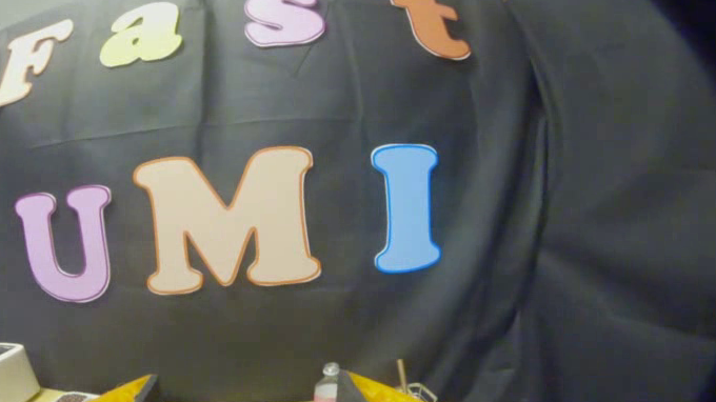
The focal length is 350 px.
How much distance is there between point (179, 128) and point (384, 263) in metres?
0.554

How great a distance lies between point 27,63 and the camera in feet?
1.618

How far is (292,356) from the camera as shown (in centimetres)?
67.4

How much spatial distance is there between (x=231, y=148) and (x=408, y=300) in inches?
21.52

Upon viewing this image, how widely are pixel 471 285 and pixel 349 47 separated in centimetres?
70.0

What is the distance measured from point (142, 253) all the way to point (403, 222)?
573mm

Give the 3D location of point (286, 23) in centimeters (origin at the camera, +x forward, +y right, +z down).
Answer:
(71.4, -12.9, -49.5)

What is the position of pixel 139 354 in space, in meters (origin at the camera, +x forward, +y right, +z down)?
(0.565, -0.469, 0.393)

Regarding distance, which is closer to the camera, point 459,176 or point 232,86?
point 232,86

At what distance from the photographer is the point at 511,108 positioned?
2.764 ft

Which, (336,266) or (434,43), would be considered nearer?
(336,266)

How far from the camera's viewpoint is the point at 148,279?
58.7 centimetres

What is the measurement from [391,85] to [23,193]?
0.918 m

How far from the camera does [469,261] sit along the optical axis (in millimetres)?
795

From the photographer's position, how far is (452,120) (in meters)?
0.804

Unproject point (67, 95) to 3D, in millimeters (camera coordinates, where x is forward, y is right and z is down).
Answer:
(540, -634, -320)

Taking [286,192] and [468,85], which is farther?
[468,85]

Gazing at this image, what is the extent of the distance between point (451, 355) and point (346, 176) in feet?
1.897

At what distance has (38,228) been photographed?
49.9 cm

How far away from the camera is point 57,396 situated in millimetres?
441

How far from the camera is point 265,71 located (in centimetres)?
68.9
